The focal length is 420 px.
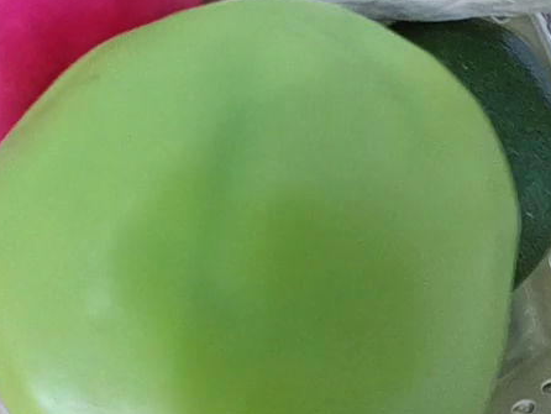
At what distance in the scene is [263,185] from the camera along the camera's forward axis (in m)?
0.048

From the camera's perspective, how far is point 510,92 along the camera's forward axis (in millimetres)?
85

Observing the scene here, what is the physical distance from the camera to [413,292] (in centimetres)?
5.0

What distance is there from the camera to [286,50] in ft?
0.172

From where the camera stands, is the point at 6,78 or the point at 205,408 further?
the point at 6,78

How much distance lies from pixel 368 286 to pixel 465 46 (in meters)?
0.068

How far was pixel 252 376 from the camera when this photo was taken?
4.4cm

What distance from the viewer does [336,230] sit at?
4.8 centimetres

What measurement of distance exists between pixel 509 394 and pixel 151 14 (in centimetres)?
16.8

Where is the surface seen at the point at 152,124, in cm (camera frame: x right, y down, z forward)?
(-1.5, -1.0, 4.8)

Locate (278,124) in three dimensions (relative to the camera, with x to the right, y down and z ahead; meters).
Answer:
(0.000, -0.010, 0.049)

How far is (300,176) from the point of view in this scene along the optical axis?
0.049 m

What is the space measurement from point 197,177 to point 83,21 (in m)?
0.047

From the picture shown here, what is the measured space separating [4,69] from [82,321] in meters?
0.048

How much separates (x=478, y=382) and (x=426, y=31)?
0.074m

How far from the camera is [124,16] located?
0.071 m

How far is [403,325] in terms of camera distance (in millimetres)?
49

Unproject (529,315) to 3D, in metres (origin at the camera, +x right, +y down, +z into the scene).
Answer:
(0.099, 0.043, 0.141)
